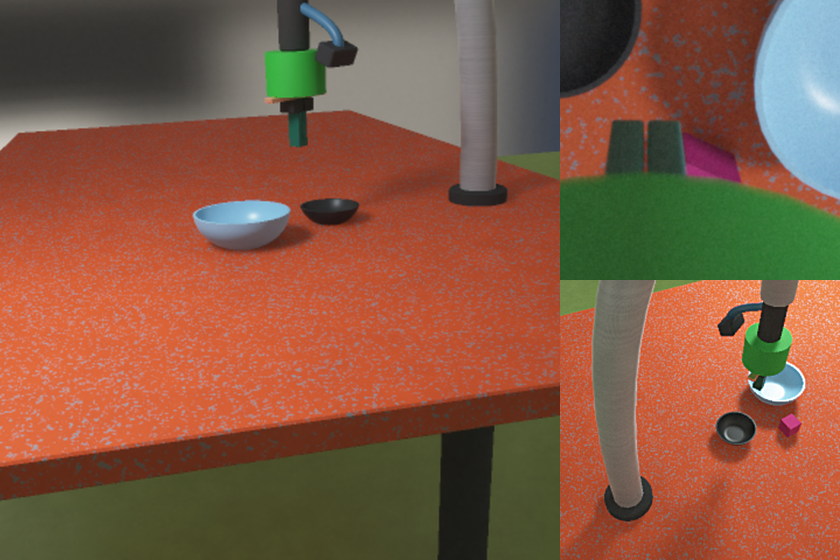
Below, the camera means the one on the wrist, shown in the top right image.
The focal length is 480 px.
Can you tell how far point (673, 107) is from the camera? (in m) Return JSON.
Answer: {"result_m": 0.252}
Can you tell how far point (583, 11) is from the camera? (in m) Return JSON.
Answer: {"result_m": 0.218}
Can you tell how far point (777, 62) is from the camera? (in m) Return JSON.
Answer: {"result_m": 0.227}
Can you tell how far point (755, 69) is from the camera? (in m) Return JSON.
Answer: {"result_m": 0.201}
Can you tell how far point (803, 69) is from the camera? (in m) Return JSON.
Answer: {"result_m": 0.241}
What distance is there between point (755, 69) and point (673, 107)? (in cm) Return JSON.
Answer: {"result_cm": 6.4}
